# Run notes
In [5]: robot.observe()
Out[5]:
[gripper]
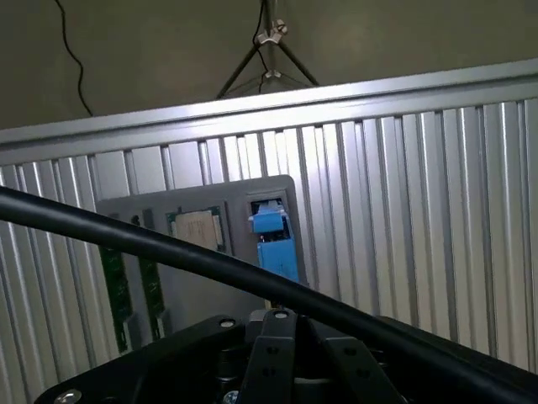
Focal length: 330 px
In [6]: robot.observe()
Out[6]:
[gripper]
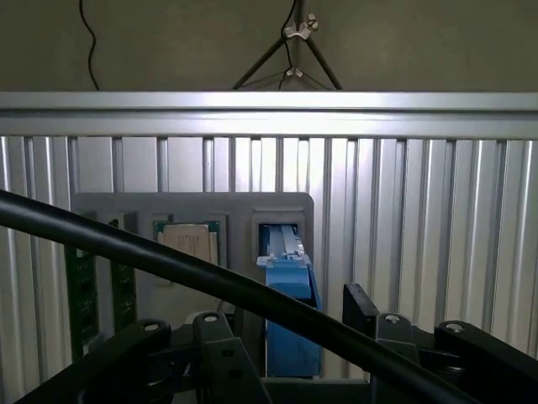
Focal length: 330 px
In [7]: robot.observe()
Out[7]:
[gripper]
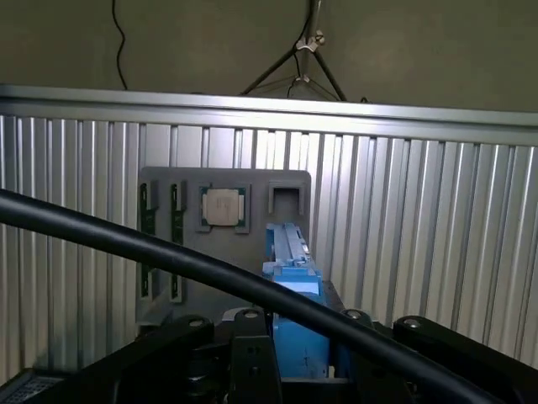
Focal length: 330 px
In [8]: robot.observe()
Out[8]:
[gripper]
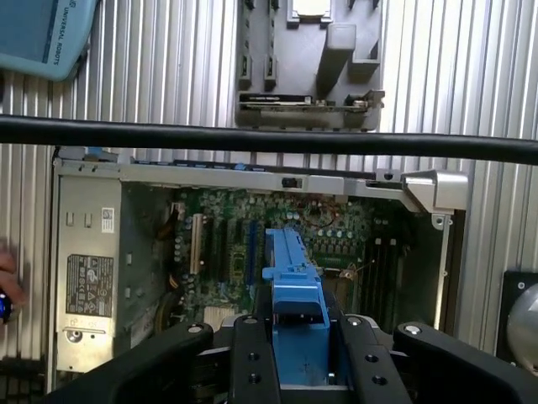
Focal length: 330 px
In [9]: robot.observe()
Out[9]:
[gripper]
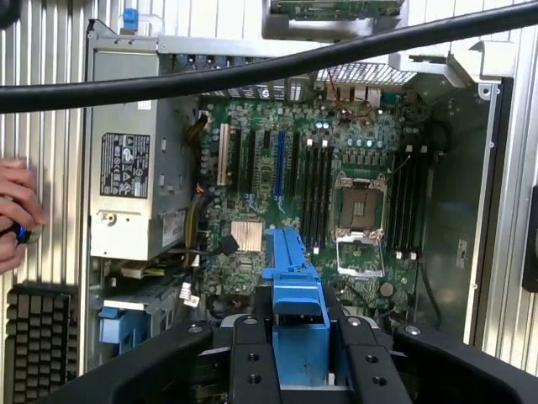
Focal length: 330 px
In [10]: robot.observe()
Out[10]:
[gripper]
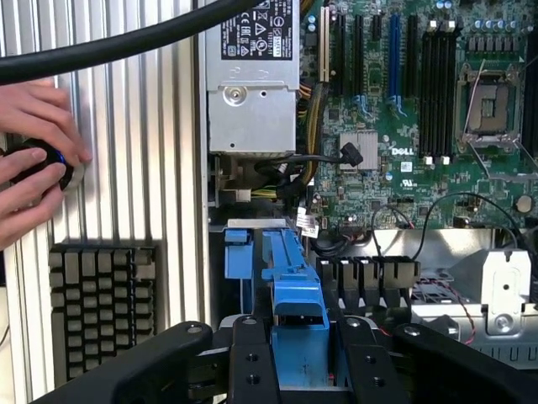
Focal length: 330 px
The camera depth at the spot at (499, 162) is three hundred ninety-nine millimetres.
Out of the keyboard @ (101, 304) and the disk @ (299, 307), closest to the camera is the disk.
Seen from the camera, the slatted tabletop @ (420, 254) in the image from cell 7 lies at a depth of three hundred ninety-six millimetres.
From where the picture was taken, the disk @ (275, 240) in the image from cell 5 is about one hundred eighty-three millimetres away.
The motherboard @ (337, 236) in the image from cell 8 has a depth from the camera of four hundred seventy-five millimetres.
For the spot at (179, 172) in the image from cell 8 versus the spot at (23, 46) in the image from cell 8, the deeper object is the spot at (23, 46) in the image from cell 8.
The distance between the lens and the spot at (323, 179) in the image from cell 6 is two hundred seventy-six millimetres.
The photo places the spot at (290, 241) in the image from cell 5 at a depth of one hundred eighty-one millimetres.
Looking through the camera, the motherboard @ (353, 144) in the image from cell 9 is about four hundred sixty-nine millimetres away.
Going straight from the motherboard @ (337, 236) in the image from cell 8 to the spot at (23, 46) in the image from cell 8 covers five hundred twenty-three millimetres.
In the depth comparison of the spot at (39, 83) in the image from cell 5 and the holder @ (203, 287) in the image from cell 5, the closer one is the holder @ (203, 287) in the image from cell 5.
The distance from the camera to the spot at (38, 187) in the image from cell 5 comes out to three hundred forty-six millimetres.
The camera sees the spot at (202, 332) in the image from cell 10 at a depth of one hundred millimetres.
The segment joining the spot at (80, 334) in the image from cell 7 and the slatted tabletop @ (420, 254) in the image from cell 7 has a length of four hundred forty-seven millimetres.
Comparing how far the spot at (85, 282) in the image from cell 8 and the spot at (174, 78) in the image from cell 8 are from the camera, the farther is the spot at (174, 78) in the image from cell 8.
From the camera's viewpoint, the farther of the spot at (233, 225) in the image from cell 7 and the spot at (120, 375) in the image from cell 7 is the spot at (233, 225) in the image from cell 7.
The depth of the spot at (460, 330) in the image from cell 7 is four hundred two millimetres.
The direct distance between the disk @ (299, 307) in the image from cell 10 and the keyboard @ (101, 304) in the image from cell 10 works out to three hundred fifty-eight millimetres.
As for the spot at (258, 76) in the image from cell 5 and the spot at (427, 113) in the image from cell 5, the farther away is the spot at (258, 76) in the image from cell 5.
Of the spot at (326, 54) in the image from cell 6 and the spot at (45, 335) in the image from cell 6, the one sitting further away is the spot at (326, 54) in the image from cell 6.
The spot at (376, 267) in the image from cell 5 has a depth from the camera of three hundred forty-three millimetres.
